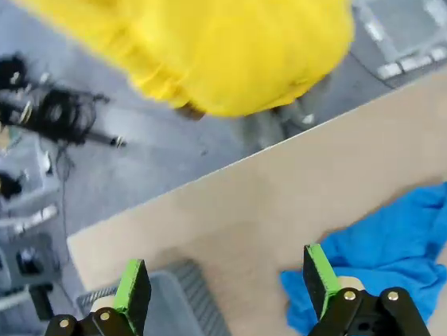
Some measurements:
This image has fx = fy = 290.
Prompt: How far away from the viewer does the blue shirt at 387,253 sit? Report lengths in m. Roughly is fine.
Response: 0.40m

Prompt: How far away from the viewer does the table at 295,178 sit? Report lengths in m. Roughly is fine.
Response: 0.49m

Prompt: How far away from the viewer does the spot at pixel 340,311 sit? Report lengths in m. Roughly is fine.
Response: 0.08m

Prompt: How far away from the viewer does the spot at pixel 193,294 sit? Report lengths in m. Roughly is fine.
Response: 0.42m

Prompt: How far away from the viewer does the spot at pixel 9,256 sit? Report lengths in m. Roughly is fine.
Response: 1.29m

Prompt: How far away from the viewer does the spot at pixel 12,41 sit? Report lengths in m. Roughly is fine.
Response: 1.88m

